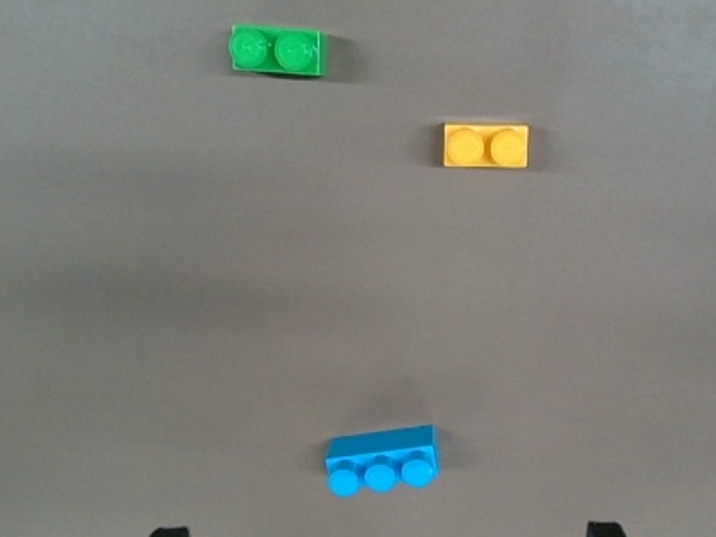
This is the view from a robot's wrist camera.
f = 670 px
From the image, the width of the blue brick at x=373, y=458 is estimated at 5 centimetres.
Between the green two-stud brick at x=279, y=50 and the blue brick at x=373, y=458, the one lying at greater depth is the blue brick.
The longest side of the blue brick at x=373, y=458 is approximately 10 centimetres.
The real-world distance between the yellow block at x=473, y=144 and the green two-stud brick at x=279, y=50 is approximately 15 centimetres.
